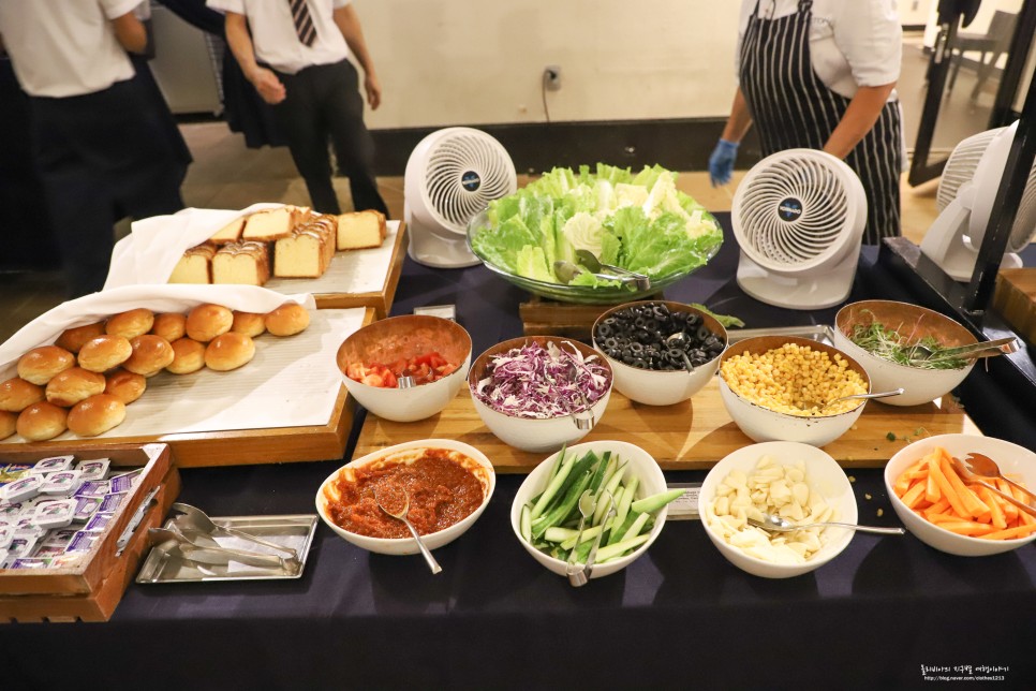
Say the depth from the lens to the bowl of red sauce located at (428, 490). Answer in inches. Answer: Somewhere near 39.6 inches.
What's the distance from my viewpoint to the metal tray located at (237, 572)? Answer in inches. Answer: 38.3 inches.
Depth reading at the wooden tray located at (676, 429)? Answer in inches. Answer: The camera is 44.5 inches from the wooden tray located at (676, 429).
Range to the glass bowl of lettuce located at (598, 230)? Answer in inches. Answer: I'd estimate 53.7 inches.
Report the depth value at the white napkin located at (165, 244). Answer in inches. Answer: Close to 56.3 inches.
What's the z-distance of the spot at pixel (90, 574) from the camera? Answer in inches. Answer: About 35.4 inches from the camera.
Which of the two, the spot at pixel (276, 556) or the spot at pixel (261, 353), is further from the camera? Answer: the spot at pixel (261, 353)
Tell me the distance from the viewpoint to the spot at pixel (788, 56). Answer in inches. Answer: Its depth is about 65.5 inches.
